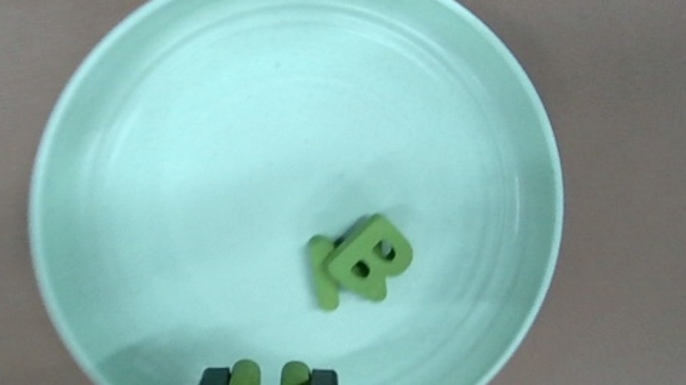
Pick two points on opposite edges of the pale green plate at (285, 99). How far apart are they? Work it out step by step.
Physical size ≈ 19.5 cm
Edges: (35, 174), (563, 212)
Size in pixels = √((563 − 35)² + (212 − 174)²) = 529 px
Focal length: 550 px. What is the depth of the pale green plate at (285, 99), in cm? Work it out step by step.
Depth = focal length × physical size ÷ size in pixels = 550 × 19.5 ÷ 529 = 20.3 cm
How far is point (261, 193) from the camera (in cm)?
22.5
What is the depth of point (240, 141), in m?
0.219
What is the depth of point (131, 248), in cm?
22.5
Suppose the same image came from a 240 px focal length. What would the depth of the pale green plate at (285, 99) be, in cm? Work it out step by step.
Depth = focal length × physical size ÷ size in pixels = 240 × 19.5 ÷ 529 = 8.8 cm
